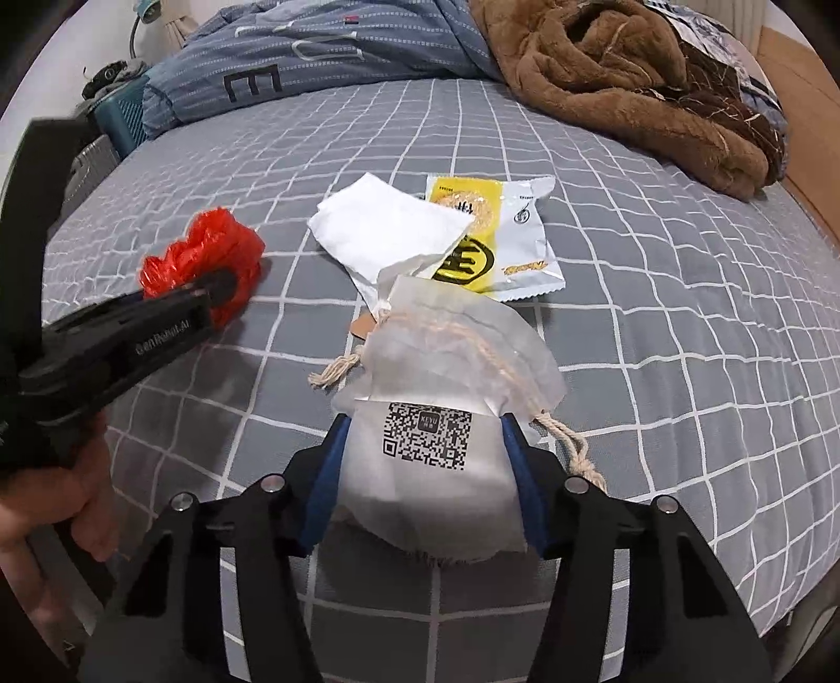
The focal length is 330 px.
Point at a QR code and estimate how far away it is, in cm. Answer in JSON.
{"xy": [430, 435], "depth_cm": 9.8}
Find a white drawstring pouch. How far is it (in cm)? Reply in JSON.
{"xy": [453, 359], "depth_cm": 12.0}
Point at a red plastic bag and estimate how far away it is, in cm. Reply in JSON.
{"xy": [217, 240], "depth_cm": 14.0}
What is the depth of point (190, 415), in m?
0.139
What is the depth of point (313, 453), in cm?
8.9
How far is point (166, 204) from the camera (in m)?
0.272
